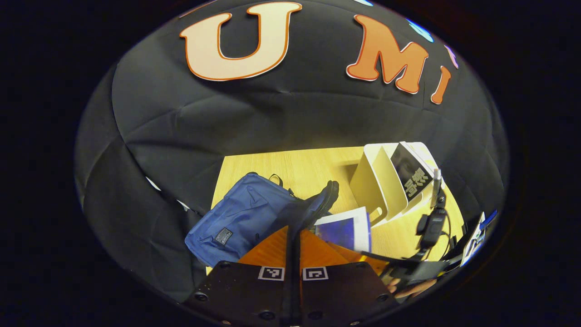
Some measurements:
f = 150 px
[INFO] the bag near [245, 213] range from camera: 13.7 inches
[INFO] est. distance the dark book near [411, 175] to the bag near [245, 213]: 19.8 inches
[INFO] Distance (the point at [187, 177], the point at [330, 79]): 29.5 inches
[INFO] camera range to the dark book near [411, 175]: 13.2 inches
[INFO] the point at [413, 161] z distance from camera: 12.7 inches
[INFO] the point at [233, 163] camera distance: 23.6 inches
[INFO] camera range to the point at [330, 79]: 13.1 inches
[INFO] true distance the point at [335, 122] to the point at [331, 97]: 4.9 inches
